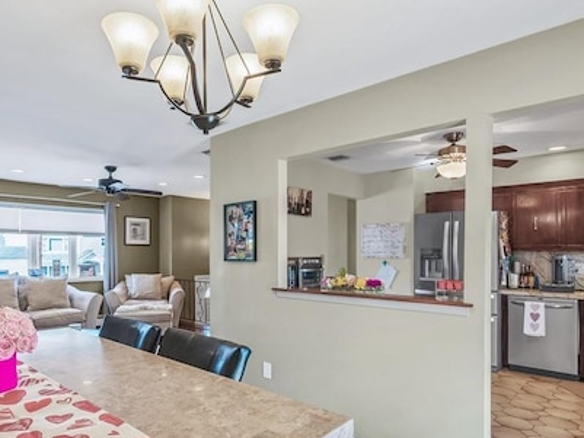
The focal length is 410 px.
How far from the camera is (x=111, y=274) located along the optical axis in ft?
21.4

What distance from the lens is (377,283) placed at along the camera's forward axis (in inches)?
113

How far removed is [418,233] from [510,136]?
1427 mm

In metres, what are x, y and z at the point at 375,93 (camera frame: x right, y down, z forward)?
(0.50, -0.78, 2.75)

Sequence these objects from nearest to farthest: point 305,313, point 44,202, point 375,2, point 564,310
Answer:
point 375,2 → point 305,313 → point 564,310 → point 44,202

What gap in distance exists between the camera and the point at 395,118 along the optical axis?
2.65 metres

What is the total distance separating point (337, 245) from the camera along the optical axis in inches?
234

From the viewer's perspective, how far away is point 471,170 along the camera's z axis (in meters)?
2.35

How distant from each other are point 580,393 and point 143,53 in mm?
4499

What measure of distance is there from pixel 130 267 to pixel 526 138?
5.97m

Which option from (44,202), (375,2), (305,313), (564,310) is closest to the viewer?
(375,2)

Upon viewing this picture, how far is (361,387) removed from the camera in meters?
2.66

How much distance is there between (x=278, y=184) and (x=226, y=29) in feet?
4.63

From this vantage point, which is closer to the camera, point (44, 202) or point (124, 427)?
point (124, 427)

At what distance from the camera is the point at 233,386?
133 centimetres

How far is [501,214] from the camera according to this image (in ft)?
15.7

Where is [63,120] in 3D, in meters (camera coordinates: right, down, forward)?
(-1.84, -0.79, 3.17)

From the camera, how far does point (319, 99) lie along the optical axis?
9.76 ft

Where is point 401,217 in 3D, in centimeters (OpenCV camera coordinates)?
(134, 1, 537)

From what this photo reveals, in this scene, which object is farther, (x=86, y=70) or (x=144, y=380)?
(x=86, y=70)

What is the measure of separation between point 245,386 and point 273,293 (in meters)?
1.86

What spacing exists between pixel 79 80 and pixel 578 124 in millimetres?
3895

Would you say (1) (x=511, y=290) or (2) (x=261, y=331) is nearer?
(2) (x=261, y=331)
